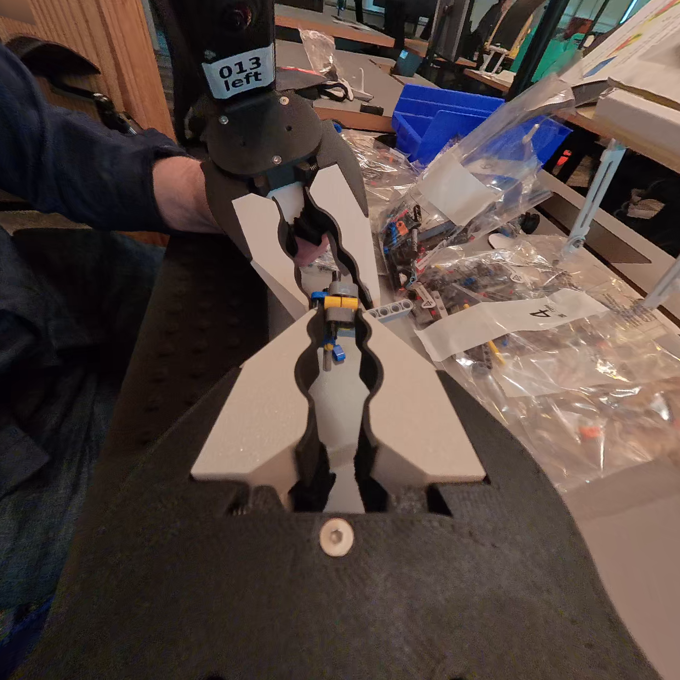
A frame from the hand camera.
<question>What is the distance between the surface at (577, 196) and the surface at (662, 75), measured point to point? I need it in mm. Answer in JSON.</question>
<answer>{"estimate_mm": 406}</answer>
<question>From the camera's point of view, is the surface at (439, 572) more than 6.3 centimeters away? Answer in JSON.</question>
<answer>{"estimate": false}</answer>
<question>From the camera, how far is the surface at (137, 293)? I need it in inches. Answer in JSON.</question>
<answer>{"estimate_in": 16.6}</answer>
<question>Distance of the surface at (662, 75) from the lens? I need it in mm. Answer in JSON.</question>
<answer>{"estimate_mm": 272}</answer>
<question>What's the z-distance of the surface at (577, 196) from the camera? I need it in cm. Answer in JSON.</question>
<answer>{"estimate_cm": 61.7}</answer>
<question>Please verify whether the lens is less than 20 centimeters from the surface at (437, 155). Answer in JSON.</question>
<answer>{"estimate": false}</answer>
